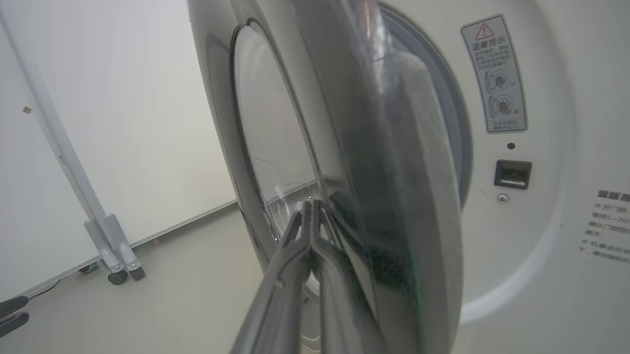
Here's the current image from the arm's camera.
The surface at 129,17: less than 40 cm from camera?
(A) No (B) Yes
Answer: A
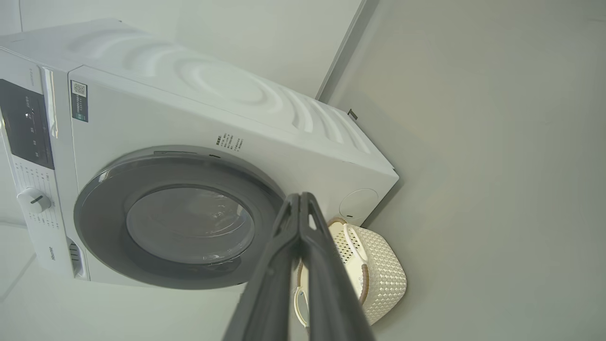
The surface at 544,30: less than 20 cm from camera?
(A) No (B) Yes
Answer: A
